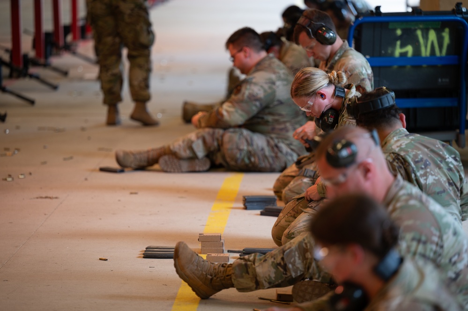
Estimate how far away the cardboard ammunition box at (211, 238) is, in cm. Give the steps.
Edges: (198, 238), (221, 237)
True size: about 16.1 cm
Size in pixels = sqrt((221 - 198)^2 + (238 - 237)^2) = 23 px
Focal length: about 1300 px
Distance from the camera = focal length * true size / size in pixels = 1300 * 16.1 / 23 = 910.0 cm
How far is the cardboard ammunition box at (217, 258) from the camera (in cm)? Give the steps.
Edges: (205, 258), (229, 258)
True size: about 14.9 cm
Size in pixels = 229 - 205 = 24 px
Distance from the camera = focal length * true size / size in pixels = 1300 * 14.9 / 24 = 807.1 cm
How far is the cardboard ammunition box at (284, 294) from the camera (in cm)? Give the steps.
Edges: (276, 295), (292, 295)
True size: about 9.2 cm
Size in pixels = 292 - 276 = 16 px
Distance from the camera = focal length * true size / size in pixels = 1300 * 9.2 / 16 = 747.5 cm
